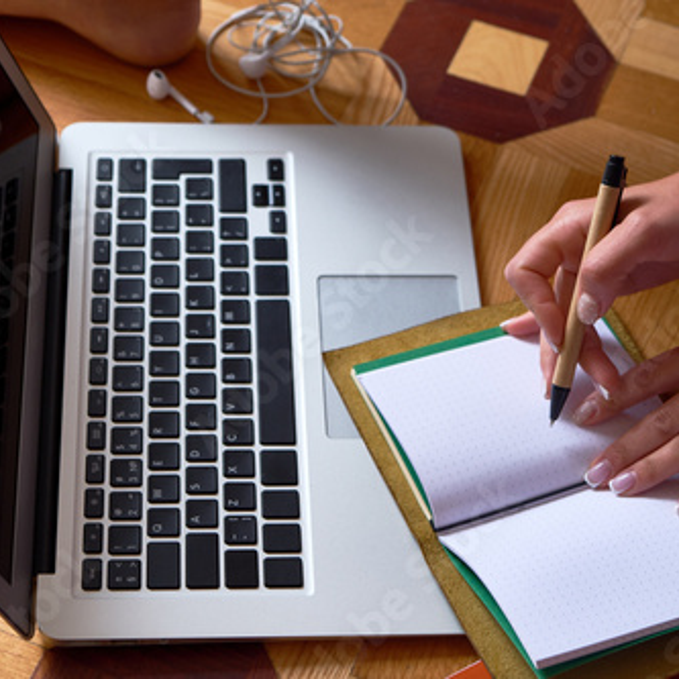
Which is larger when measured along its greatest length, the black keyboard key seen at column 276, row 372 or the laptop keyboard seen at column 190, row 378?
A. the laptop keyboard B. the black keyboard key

A

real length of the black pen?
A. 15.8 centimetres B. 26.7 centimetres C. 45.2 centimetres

A

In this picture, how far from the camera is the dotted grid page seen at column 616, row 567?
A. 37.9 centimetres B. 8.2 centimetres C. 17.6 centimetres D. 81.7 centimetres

D

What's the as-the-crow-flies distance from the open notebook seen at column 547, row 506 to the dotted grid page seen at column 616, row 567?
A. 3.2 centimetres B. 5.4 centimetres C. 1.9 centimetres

B

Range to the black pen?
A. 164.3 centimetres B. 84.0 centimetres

B

